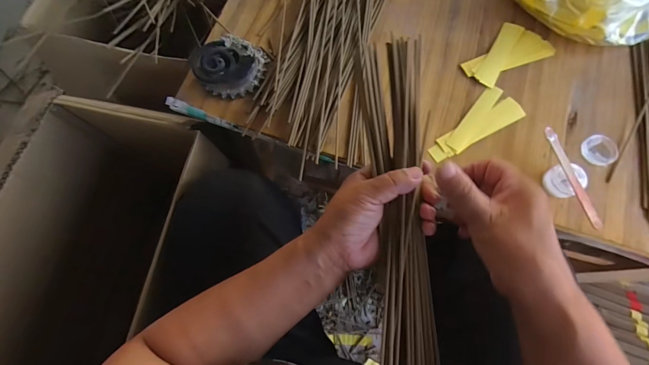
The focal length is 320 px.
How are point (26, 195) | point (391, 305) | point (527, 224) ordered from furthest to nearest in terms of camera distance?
point (26, 195) > point (391, 305) > point (527, 224)

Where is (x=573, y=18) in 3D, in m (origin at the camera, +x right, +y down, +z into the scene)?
(0.319, -0.210, 0.409)

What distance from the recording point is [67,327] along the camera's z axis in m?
0.64

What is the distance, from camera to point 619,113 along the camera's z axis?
40.9cm

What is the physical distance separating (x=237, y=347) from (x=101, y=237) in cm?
55.6

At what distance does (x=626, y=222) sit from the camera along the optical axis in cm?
36.8

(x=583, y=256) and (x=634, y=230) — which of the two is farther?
(x=583, y=256)

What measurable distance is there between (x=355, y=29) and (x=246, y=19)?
15.6 cm

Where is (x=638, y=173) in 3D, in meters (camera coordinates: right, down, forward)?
(0.377, -0.011, 0.384)

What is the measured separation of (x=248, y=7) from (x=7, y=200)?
0.39 m

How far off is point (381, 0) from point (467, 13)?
12.5cm

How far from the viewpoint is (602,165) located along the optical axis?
0.39 metres

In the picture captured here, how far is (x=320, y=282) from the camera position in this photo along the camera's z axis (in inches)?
11.03

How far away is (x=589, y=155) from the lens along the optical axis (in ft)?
1.28

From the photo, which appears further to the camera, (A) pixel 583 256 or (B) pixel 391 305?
(A) pixel 583 256

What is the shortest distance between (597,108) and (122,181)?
0.84m

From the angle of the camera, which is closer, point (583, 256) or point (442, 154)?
point (442, 154)

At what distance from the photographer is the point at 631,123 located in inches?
15.81

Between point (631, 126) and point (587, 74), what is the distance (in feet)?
0.28

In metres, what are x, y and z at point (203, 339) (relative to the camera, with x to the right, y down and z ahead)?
(-0.101, 0.130, 0.266)

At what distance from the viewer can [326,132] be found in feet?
1.31

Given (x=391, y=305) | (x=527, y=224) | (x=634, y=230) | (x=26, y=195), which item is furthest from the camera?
(x=26, y=195)

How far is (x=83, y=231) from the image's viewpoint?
2.002ft
